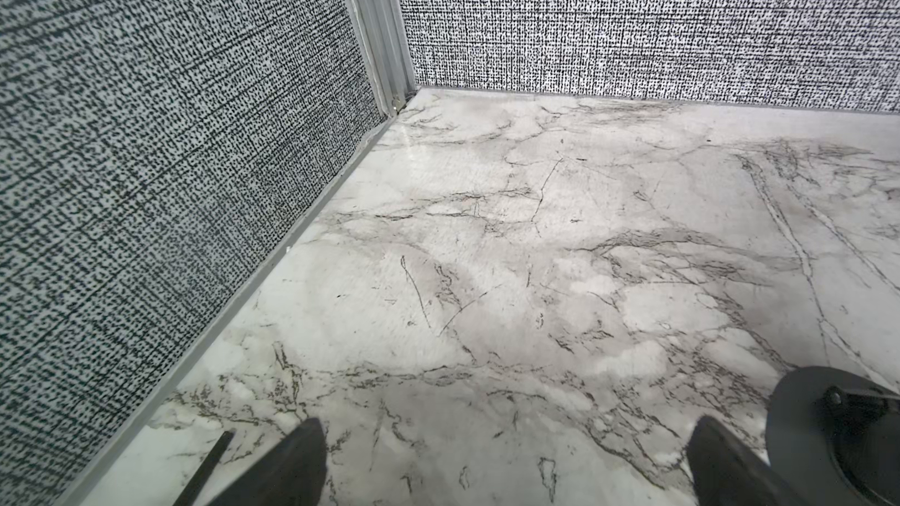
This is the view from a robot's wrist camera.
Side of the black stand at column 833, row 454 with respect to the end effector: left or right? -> right
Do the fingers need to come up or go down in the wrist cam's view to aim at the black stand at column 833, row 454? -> down
